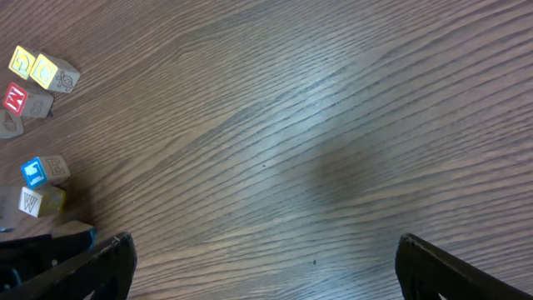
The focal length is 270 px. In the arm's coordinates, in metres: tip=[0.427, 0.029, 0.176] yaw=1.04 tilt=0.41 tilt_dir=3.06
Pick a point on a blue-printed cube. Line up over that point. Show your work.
Blue-printed cube: pixel (45, 171)
Spot straight below the gripper: (299, 173)
Gap right in the image ≈ -0.287 m
Gap up in the image ≈ -0.004 m
Image right, in the arm's axes = (cos(yaw), sin(yaw)) = (cos(1.04), sin(1.04)) = (0.506, 0.862)
Image up, in the arm's axes = (-sin(yaw), cos(yaw)) = (-0.862, 0.506)
Move = gap right × image right + gap up × image up = -0.287 × (0.506, 0.862) + (-0.004) × (-0.862, 0.506) = (-0.142, -0.249) m
Goal = tip + move = (0.427, 0.029) + (-0.142, -0.249) = (0.285, -0.220) m
Distance to move = √((-0.142)² + (-0.249)²) = 0.287 m
Lined up already (within 0.02 m)? 0.287 ≥ 0.02, so no
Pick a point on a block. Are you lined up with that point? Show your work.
Block: pixel (54, 74)
Spot straight below the gripper: (299, 173)
Gap right in the image ≈ -0.267 m
Gap up in the image ≈ 0.104 m
Image right, in the arm's axes = (cos(yaw), sin(yaw)) = (cos(1.04), sin(1.04)) = (0.506, 0.862)
Image up, in the arm's axes = (-sin(yaw), cos(yaw)) = (-0.862, 0.506)
Move = gap right × image right + gap up × image up = -0.267 × (0.506, 0.862) + 0.104 × (-0.862, 0.506) = (-0.225, -0.178) m
Goal = tip + move = (0.427, 0.029) + (-0.225, -0.178) = (0.202, -0.149) m
Distance to move = √((-0.225)² + (-0.178)²) = 0.287 m
Lined up (within 0.02 m)? 0.287 ≥ 0.02, so no
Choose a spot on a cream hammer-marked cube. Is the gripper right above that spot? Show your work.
Cream hammer-marked cube: pixel (42, 201)
Spot straight below the gripper: (299, 173)
Gap right in the image ≈ -0.294 m
Gap up in the image ≈ -0.039 m
Image right, in the arm's axes = (cos(yaw), sin(yaw)) = (cos(1.04), sin(1.04)) = (0.506, 0.862)
Image up, in the arm's axes = (-sin(yaw), cos(yaw)) = (-0.862, 0.506)
Move = gap right × image right + gap up × image up = -0.294 × (0.506, 0.862) + (-0.039) × (-0.862, 0.506) = (-0.115, -0.273) m
Goal = tip + move = (0.427, 0.029) + (-0.115, -0.273) = (0.312, -0.244) m
Distance to move = √((-0.115)² + (-0.273)²) = 0.296 m
Lined up (within 0.02 m)? 0.296 ≥ 0.02, so no
